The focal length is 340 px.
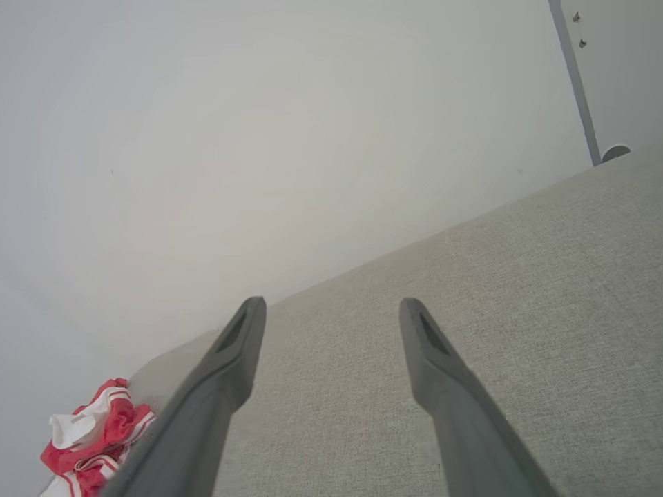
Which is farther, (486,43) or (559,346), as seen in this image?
(486,43)

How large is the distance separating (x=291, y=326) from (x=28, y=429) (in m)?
0.91

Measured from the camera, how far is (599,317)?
21.7 centimetres

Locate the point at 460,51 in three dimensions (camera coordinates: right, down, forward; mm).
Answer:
(187, -284, 489)

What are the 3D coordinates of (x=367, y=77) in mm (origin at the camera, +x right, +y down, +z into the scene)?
(56, -262, 523)

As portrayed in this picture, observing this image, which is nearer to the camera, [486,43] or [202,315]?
[486,43]

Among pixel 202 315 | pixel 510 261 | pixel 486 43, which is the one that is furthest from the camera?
pixel 202 315

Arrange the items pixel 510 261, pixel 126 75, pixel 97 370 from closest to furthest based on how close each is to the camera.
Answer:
1. pixel 510 261
2. pixel 126 75
3. pixel 97 370

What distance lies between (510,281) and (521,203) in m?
0.14

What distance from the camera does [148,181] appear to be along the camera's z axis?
663 millimetres

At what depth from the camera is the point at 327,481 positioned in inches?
9.06

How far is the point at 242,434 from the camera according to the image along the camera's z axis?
1.024ft

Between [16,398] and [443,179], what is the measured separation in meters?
1.15

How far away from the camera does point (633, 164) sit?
1.094 feet

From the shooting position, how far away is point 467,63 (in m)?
0.49

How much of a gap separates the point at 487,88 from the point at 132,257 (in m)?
0.77

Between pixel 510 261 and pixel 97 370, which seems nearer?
pixel 510 261

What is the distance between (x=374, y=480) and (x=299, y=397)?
4.37 inches

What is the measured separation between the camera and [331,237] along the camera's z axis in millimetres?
664

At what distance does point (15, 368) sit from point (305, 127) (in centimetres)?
100.7

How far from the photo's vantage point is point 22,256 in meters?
0.81

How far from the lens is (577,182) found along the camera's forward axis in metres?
0.36

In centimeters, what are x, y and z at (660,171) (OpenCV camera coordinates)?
(29.8, -7.0, 30.2)
